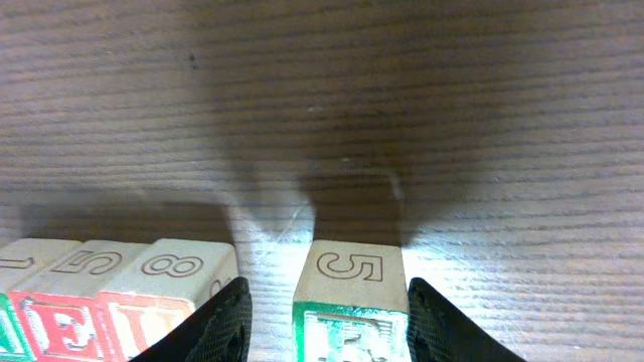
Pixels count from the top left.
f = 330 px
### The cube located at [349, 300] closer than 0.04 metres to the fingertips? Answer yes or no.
yes

